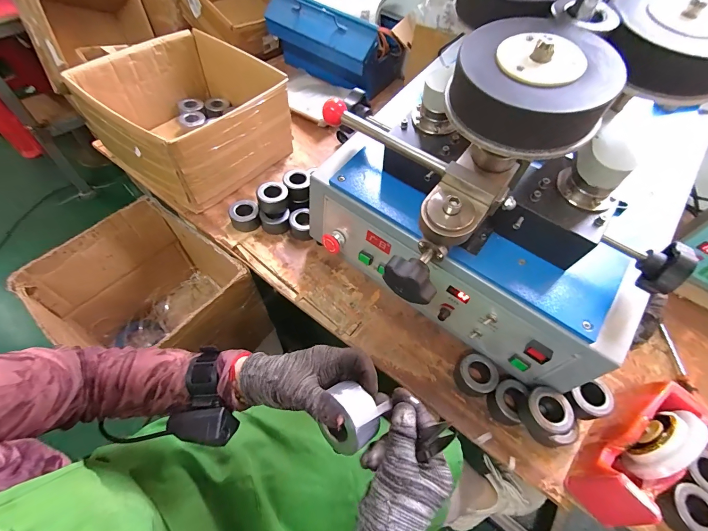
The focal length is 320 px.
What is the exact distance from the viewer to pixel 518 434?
1.618 feet

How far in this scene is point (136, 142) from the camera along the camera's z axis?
0.575 m

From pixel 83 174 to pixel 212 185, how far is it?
1.288 metres

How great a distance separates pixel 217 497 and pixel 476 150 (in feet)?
1.714

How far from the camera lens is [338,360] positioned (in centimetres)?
33.0

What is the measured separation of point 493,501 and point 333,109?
2.717ft

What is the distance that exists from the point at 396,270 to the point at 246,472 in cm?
32.7

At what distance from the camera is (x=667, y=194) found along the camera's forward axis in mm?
503

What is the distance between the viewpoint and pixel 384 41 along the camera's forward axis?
872 mm

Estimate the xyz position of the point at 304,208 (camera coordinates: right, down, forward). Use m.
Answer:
(-0.103, -0.120, 0.673)

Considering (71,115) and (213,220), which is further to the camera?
(71,115)

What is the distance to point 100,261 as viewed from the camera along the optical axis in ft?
2.207

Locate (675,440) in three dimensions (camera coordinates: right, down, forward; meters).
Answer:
(0.410, 0.224, 0.408)

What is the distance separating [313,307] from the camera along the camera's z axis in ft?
1.938

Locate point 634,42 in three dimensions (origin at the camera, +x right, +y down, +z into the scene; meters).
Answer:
(0.268, -0.213, 0.305)

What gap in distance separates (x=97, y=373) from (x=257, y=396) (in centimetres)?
17.2

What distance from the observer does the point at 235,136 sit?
2.087 feet

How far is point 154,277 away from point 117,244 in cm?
13.2

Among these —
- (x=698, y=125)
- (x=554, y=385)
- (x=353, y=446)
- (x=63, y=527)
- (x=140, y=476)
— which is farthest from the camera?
(x=698, y=125)

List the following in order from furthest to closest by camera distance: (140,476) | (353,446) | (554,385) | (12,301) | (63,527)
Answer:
(12,301) > (554,385) > (140,476) > (353,446) > (63,527)

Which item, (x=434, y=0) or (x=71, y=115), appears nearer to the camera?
(x=434, y=0)

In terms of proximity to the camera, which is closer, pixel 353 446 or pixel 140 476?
pixel 353 446

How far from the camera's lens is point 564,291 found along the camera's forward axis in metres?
0.421
